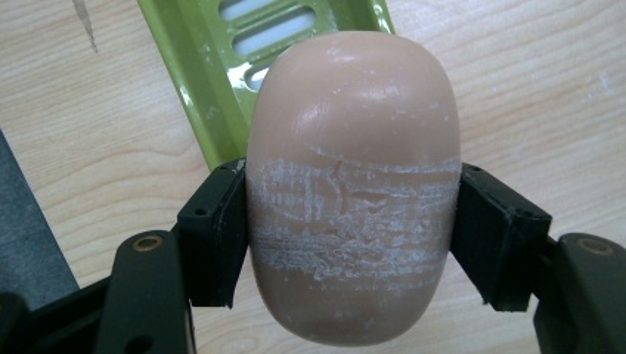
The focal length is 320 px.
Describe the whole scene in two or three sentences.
A rounded, tan bar of soap with whitish marks across its middle is held between two black gripper fingers. Behind it is a green slotted dish on a light wood-grain surface. A dark grey area is visible at the left edge.
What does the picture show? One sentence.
A black gripper holds a tan bar of soap above a wood-grain surface, with a green slotted dish behind it.
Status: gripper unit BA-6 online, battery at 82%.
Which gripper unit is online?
Unit BA-6
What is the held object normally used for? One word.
Washing
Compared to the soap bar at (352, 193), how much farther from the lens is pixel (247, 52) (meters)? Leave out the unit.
0.094
